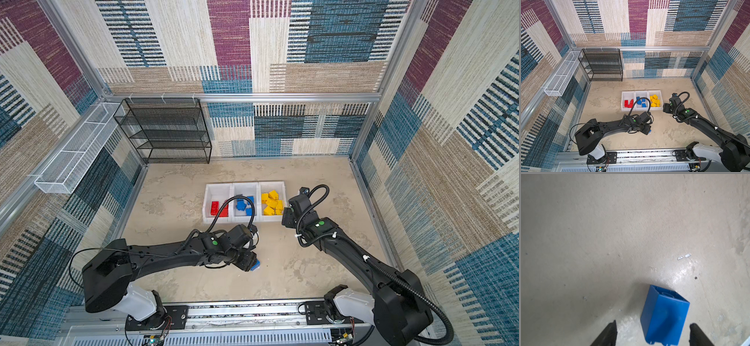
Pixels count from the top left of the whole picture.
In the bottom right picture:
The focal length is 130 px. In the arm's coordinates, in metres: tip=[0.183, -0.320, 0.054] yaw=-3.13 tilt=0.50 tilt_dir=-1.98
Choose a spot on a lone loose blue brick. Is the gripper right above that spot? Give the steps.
Lone loose blue brick: at (665, 315)
Spot straight below the gripper: (649, 322)
Gap right in the image ~ 0.013 m
Gap up in the image ~ 0.005 m
Image right, in the arm's axes = (cos(yaw), sin(yaw)) = (cos(-3.13), sin(-3.13)) = (-1.000, -0.012)
Image up, in the arm's axes = (-sin(yaw), cos(yaw)) = (0.012, -1.000)
Move = gap right * image right + gap up * image up = 0.013 * (-1.000, -0.012) + 0.005 * (0.012, -1.000) = (-0.013, -0.005) m
Target = tip + move = (0.183, -0.320) + (-0.013, -0.005) = (0.170, -0.325) m
Length of the move = sqrt((-0.013)**2 + (-0.005)**2) = 0.014 m
Lined up (within 0.02 m)? 0.014 < 0.02, so yes
